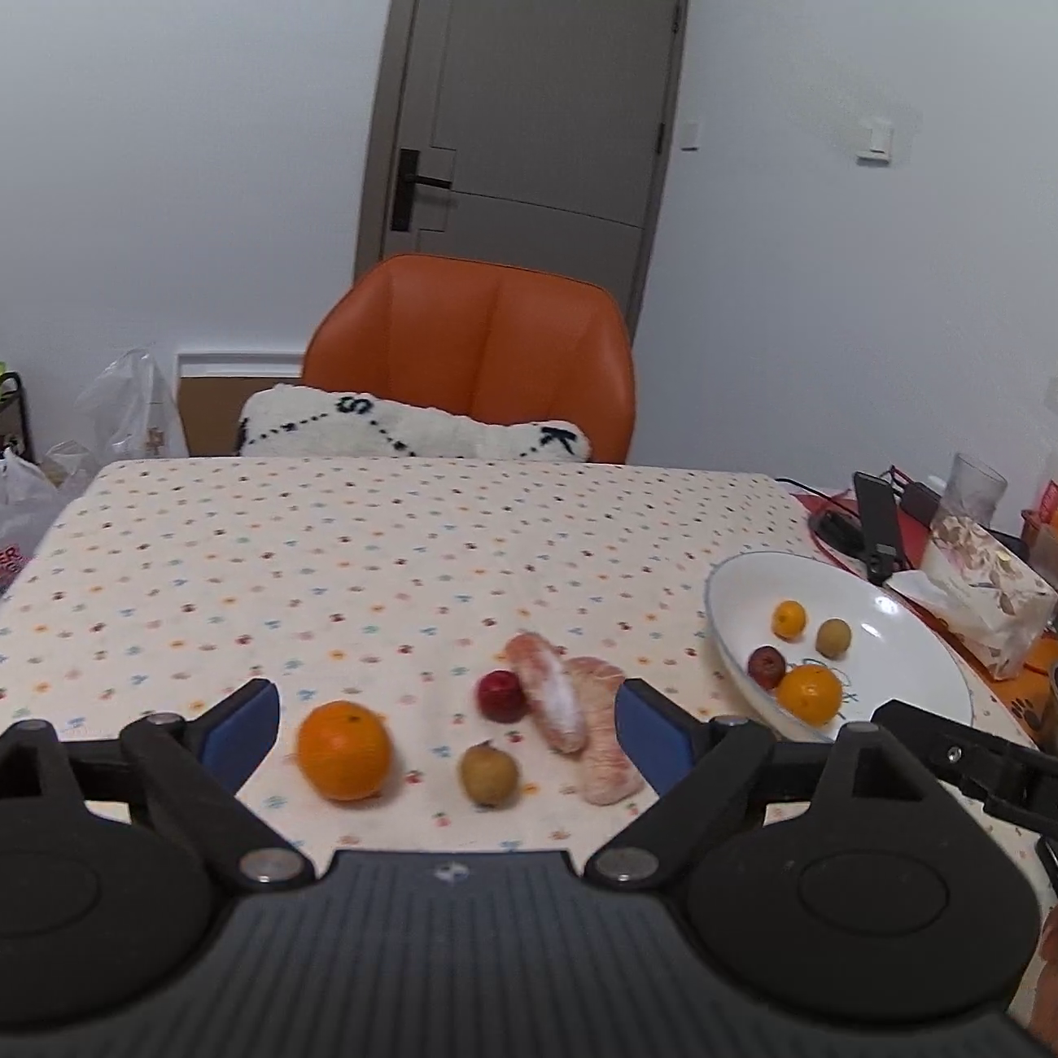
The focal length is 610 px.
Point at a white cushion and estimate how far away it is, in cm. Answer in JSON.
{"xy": [416, 432], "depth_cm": 78.6}
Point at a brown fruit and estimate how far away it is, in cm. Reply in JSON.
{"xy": [832, 636], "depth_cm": 34.7}
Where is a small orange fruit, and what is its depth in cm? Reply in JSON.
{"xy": [788, 619], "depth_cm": 35.8}
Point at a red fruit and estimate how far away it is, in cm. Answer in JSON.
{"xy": [767, 666], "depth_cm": 30.9}
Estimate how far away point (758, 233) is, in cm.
119.2
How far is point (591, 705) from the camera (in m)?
0.287
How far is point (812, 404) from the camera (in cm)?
110.4
